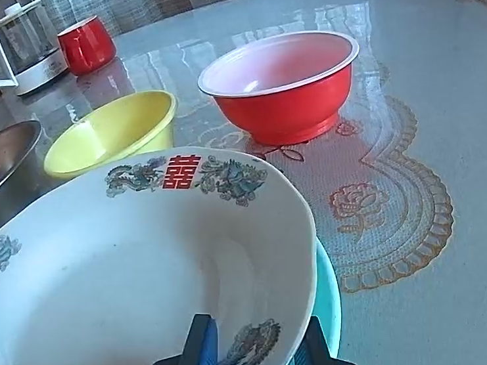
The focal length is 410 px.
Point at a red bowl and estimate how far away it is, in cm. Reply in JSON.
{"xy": [283, 88], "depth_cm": 23.0}
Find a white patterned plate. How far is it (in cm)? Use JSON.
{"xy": [90, 287], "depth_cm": 19.6}
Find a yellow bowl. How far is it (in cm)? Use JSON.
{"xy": [133, 123], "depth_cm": 33.7}
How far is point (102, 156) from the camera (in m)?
0.336
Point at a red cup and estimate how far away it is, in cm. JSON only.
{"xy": [86, 44], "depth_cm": 58.3}
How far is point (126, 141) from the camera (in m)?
0.341
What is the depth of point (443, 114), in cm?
26.5
